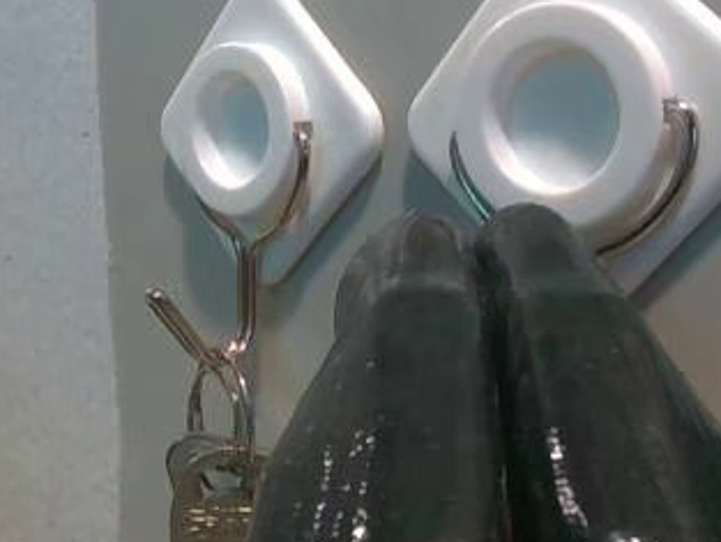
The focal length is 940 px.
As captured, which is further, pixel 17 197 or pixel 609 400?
pixel 17 197

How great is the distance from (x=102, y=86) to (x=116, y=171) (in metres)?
0.018

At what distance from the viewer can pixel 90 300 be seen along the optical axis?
0.201 meters

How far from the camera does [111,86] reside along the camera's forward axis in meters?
0.187

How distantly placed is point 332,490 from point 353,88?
9.2 centimetres

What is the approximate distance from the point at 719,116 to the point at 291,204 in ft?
0.225

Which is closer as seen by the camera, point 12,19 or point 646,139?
point 646,139

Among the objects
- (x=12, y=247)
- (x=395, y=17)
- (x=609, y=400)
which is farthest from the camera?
(x=12, y=247)

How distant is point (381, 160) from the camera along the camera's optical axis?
14.4cm

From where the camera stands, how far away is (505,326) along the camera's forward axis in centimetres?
7.6

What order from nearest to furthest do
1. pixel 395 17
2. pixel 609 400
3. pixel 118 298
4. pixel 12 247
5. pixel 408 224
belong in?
pixel 609 400, pixel 408 224, pixel 395 17, pixel 118 298, pixel 12 247

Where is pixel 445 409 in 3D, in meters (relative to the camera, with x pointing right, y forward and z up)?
(0.006, 0.066, -0.010)

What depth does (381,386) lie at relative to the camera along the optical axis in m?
0.067

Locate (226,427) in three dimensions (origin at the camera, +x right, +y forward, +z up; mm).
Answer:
(-24, 173, -28)

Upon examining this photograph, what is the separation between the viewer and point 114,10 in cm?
18.4

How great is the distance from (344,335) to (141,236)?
4.49 inches

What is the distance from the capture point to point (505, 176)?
120 millimetres

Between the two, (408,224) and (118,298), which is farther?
(118,298)

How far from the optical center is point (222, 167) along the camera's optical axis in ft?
0.520

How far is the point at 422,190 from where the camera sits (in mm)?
140

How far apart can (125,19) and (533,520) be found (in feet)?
0.488

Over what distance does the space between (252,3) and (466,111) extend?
5.0 centimetres

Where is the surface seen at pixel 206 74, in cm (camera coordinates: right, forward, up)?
(-2.6, 15.7, 3.3)
